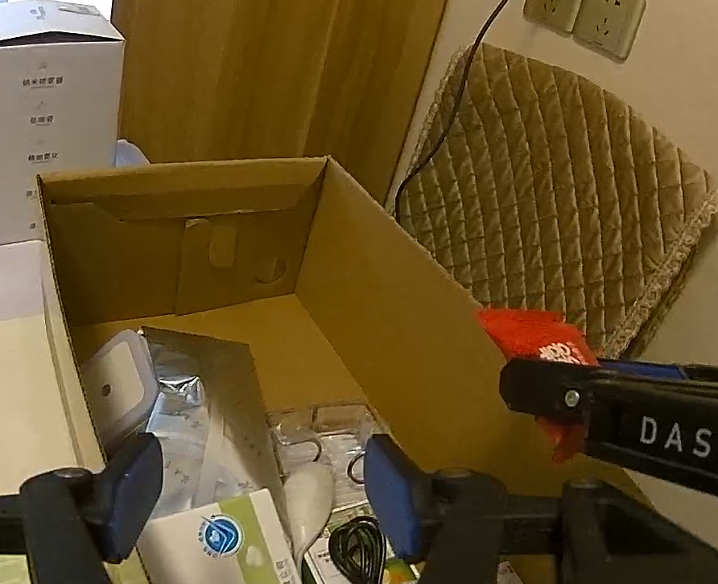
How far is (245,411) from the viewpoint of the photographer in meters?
0.34

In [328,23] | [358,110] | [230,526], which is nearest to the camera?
[230,526]

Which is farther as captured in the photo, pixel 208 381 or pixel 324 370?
pixel 324 370

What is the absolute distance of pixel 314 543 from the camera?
0.29 m

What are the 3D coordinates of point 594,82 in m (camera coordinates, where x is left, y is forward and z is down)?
(-0.308, 0.695, -0.263)

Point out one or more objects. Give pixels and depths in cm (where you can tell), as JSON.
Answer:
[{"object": "open cardboard box", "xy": [381, 263], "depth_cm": 40.0}, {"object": "white box", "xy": [39, 117], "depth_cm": 40.9}, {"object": "silver foil pouch", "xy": [205, 383], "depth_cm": 31.7}, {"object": "white-and-green medicine box", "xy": [220, 548], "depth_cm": 23.2}, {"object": "black cable", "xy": [358, 551]}, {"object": "quilted tan cushion", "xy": [559, 197], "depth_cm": 70.2}]

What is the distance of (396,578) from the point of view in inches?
11.37

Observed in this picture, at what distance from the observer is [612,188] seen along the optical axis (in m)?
0.65

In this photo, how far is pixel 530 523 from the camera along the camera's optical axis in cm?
9.2

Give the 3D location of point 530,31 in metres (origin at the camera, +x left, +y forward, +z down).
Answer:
(-0.245, 0.747, -0.352)

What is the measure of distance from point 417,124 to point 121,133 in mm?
471

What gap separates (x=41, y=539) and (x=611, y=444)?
12.3 centimetres

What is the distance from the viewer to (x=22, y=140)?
41.1 centimetres

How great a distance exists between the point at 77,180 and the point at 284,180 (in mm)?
147

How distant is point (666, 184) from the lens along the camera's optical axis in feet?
1.93

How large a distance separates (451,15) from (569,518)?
0.89 m

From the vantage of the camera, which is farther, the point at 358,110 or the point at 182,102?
the point at 358,110

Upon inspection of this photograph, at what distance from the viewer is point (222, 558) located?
0.756ft
